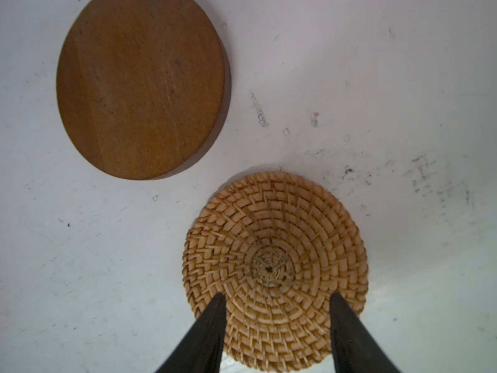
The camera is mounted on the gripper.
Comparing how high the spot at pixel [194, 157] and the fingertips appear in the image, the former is higher.
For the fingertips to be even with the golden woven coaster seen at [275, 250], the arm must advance 3.0 cm.
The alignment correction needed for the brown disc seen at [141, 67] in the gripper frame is 7.9 cm left and 8.9 cm up.
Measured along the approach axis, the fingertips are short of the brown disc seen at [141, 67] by 7.9 cm.
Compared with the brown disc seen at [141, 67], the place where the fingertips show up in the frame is lower.
